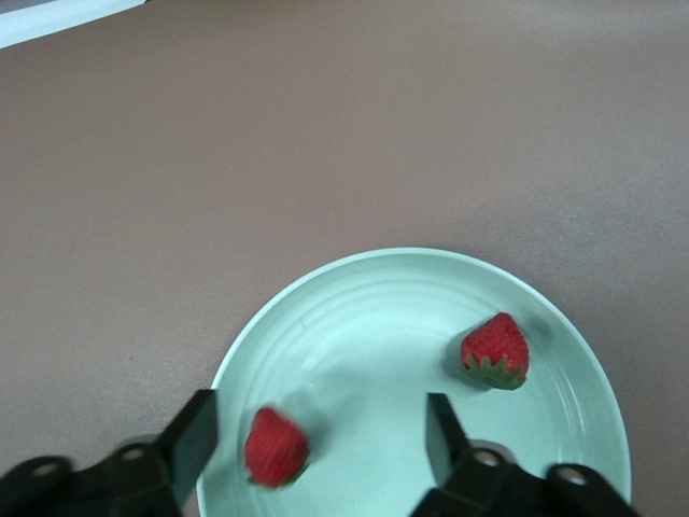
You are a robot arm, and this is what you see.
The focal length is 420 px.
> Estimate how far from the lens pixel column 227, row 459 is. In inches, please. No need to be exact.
approx. 8 in
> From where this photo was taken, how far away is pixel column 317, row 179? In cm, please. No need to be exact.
approx. 24 cm
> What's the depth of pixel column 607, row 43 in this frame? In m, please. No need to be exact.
approx. 0.25 m
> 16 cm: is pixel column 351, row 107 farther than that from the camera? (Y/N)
Y
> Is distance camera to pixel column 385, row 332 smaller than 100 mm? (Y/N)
N
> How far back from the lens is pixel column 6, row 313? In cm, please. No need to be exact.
approx. 23 cm
